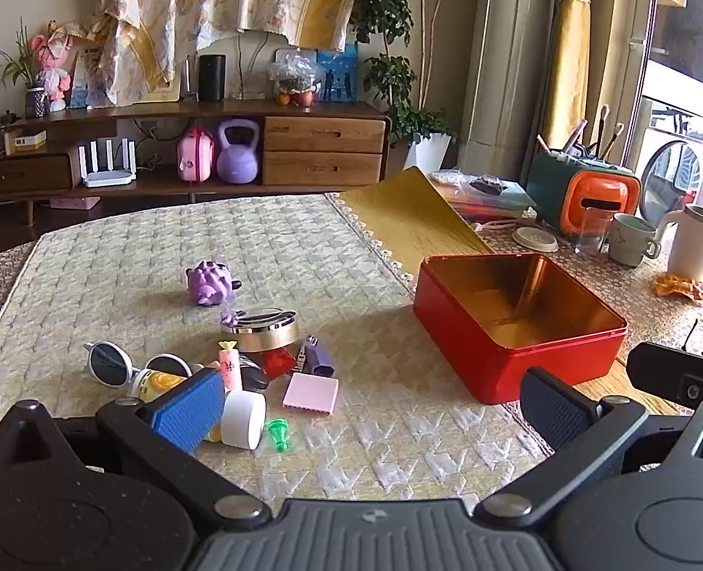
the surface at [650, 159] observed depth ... 5.7 feet.
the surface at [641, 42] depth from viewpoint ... 4.5 feet.
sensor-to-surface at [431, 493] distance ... 1.0 feet.
